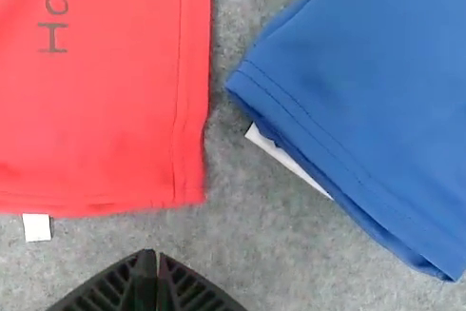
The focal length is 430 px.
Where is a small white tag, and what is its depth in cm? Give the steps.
Position in the image: (37, 226)
Opposite edges: (24, 228), (52, 228)
Apparent span = 52 - 24 = 28 px
True span ≈ 1.6 cm
Depth = focal length × true span / apparent span = 430 × 1.6 / 28 = 24.6 cm
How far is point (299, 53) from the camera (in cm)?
21.7
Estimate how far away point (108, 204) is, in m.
0.24
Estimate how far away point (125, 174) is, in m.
0.24
